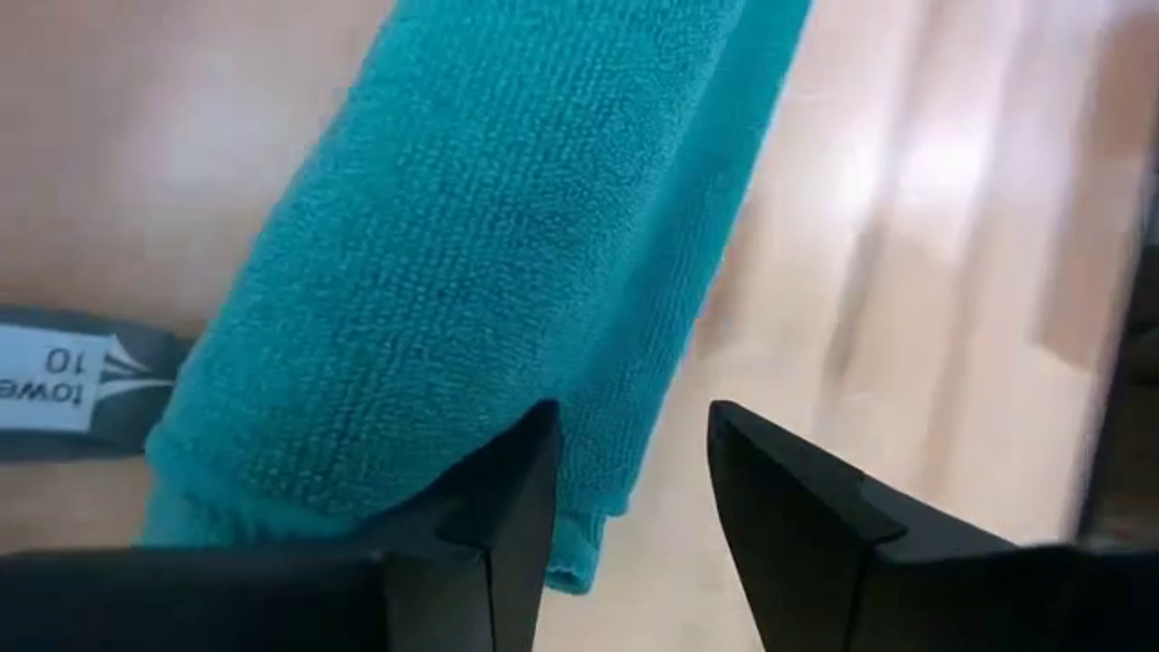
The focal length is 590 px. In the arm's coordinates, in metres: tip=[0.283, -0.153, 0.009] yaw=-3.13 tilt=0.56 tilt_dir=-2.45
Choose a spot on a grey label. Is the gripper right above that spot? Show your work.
Grey label: at (73, 373)
Going straight down, the gripper lands at: (615, 426)
Gap right in the image ≈ -0.088 m
Gap up in the image ≈ 0.012 m
Image right, in the arm's axes = (cos(yaw), sin(yaw)) = (cos(-3.13), sin(-3.13)) = (-1.000, -0.012)
Image up, in the arm's axes = (-sin(yaw), cos(yaw)) = (0.012, -1.000)
Move = gap right · image right + gap up · image up = -0.088 · (-1.000, -0.012) + 0.012 · (0.012, -1.000) = (0.088, -0.011) m
Target = tip + move = (0.283, -0.153) + (0.088, -0.011) = (0.371, -0.164) m
Distance to move = √(0.088² + (-0.011)²) = 0.089 m
Lined up (within 0.02 m)? 0.089 ≥ 0.02, so no
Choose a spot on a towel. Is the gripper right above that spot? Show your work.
Towel: at (489, 236)
Going straight down, the gripper lands at: (615, 426)
Gap right in the image ≈ -0.030 m
Gap up in the image ≈ 0.034 m
Image right, in the arm's axes = (cos(yaw), sin(yaw)) = (cos(-3.13), sin(-3.13)) = (-1.000, -0.012)
Image up, in the arm's axes = (-sin(yaw), cos(yaw)) = (0.012, -1.000)
Move = gap right · image right + gap up · image up = -0.030 · (-1.000, -0.012) + 0.034 · (0.012, -1.000) = (0.030, -0.034) m
Target = tip + move = (0.283, -0.153) + (0.030, -0.034) = (0.313, -0.187) m
Distance to move = √(0.030² + (-0.034)²) = 0.045 m
Lined up (within 0.02 m)? 0.045 ≥ 0.02, so no
